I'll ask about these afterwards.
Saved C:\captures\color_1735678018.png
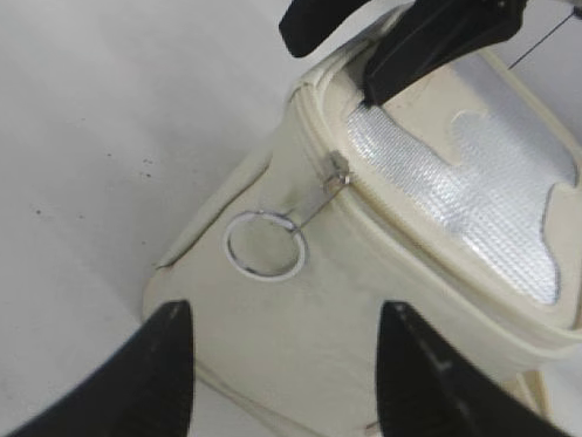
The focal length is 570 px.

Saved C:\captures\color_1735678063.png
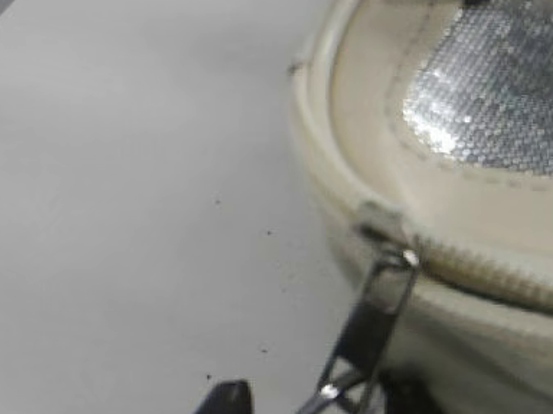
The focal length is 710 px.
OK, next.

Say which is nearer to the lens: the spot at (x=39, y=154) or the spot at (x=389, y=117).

the spot at (x=389, y=117)

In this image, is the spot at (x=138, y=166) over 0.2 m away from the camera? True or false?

true

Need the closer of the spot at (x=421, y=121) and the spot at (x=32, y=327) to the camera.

the spot at (x=421, y=121)

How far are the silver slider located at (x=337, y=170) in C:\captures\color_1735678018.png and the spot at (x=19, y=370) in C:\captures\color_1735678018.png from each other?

0.151 m

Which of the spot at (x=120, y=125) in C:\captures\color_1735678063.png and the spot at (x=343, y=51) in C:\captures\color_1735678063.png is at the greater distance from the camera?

the spot at (x=120, y=125) in C:\captures\color_1735678063.png

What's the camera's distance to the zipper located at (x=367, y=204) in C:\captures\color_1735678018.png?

0.190 m

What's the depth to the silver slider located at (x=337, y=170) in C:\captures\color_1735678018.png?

0.188 m

